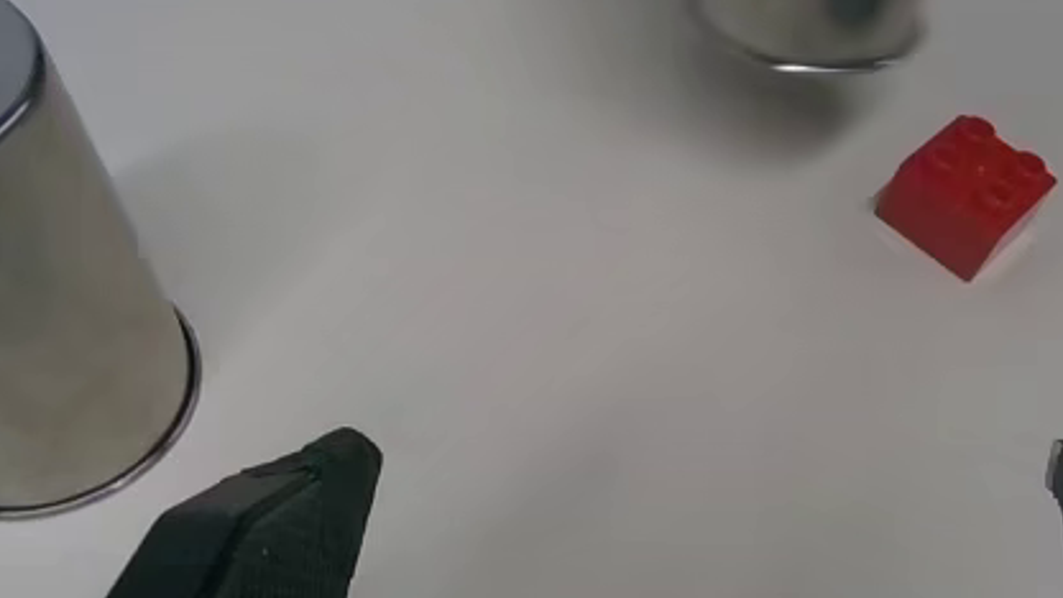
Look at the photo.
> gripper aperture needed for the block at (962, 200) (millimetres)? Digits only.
34
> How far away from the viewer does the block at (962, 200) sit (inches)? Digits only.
10.2
